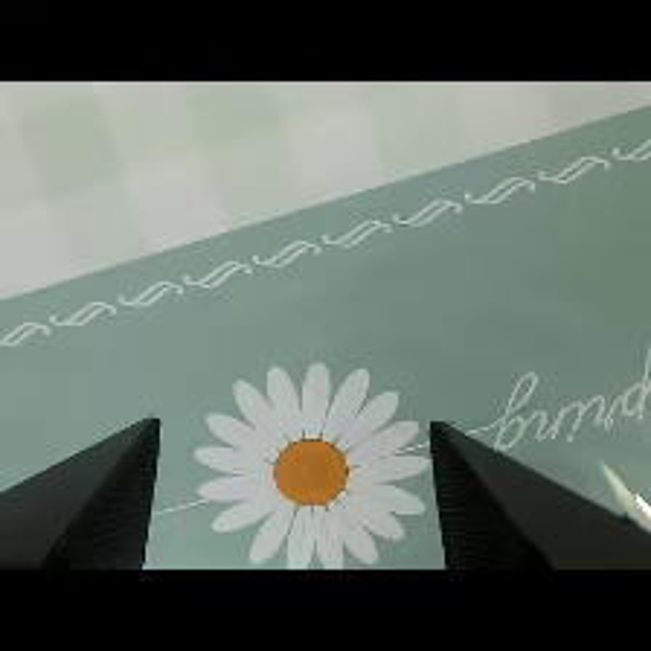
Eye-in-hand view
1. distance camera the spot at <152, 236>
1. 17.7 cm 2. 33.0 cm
2
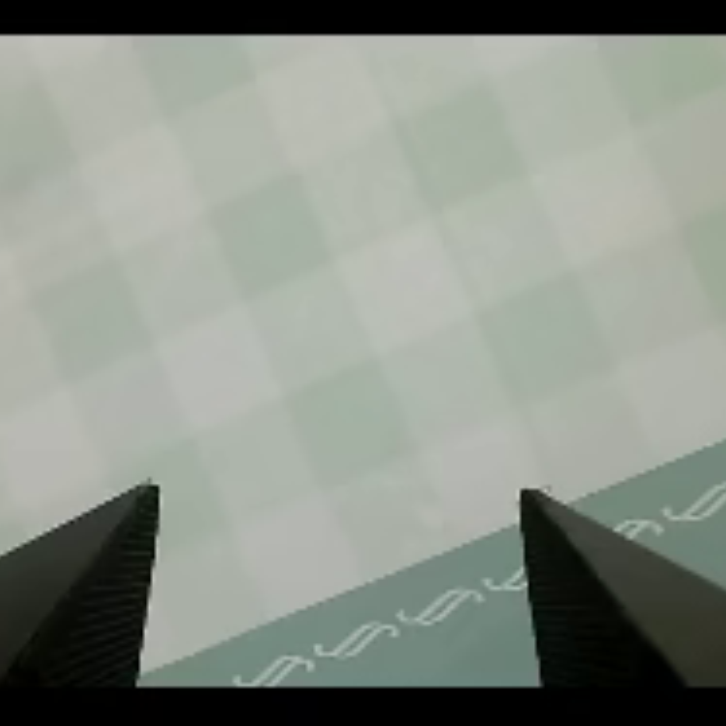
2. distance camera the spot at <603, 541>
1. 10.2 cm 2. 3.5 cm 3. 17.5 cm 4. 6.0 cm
1
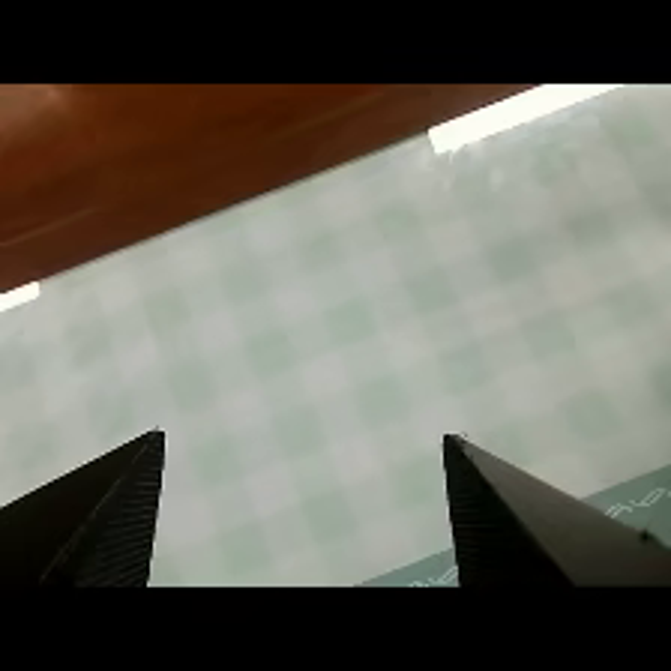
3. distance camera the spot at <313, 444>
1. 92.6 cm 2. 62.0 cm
2
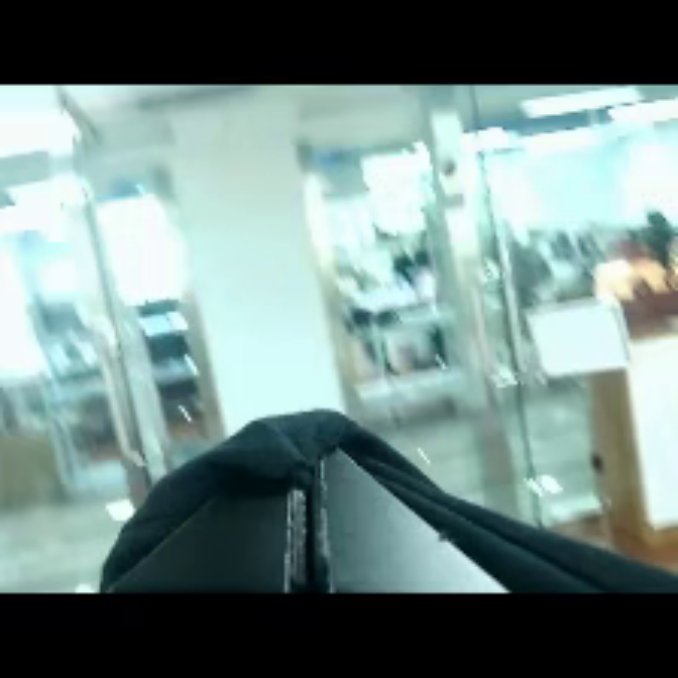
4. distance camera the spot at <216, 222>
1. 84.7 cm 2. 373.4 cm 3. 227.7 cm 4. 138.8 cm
3
